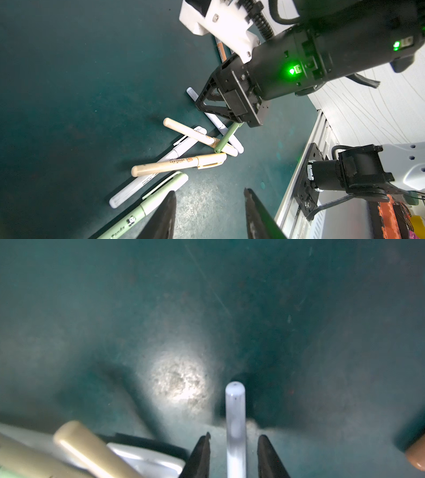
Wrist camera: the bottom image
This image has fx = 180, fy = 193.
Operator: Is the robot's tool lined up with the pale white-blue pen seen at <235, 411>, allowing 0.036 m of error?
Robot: Yes
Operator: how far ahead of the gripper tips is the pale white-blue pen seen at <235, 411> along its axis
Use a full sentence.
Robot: The gripper's remaining advance to be level with the pale white-blue pen seen at <235, 411> is 0.008 m.
